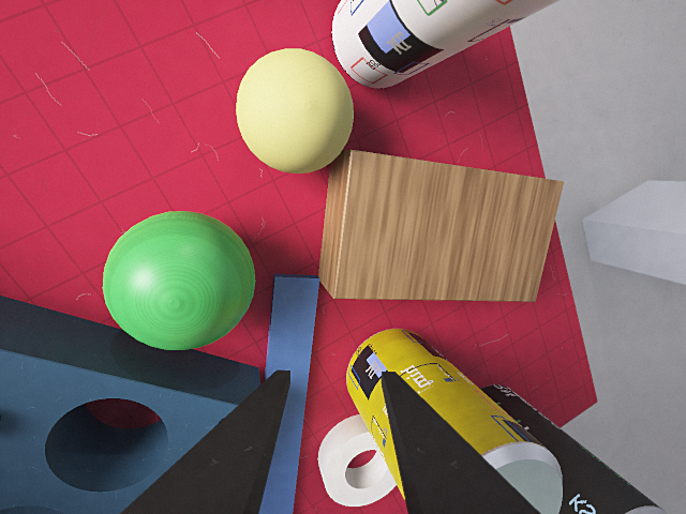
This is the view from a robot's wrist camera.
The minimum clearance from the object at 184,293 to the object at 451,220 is 4.2 cm.
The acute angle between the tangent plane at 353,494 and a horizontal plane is 1°.
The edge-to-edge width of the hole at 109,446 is 5.1 cm.
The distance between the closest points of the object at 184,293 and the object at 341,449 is 12.1 cm.
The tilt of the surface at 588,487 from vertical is 0°.
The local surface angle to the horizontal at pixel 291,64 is 39°.
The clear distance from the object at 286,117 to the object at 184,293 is 3.6 cm.
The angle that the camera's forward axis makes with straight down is 21°.
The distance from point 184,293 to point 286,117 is 8.4 cm.
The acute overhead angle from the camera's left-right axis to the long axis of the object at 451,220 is 7°.
